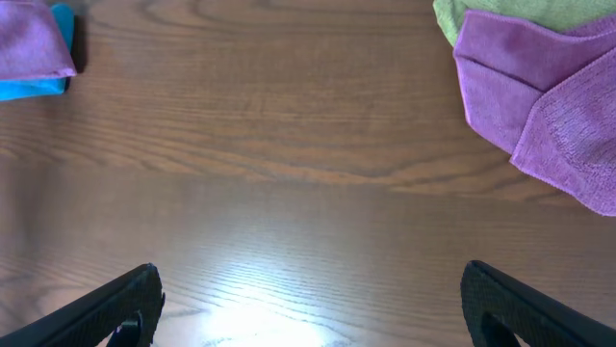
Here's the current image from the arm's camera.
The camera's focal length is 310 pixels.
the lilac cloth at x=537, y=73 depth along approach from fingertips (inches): 10.4
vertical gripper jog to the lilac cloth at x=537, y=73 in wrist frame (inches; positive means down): -1.2
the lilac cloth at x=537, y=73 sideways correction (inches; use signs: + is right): 9.4
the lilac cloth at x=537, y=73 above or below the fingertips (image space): above
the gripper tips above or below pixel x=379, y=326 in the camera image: above
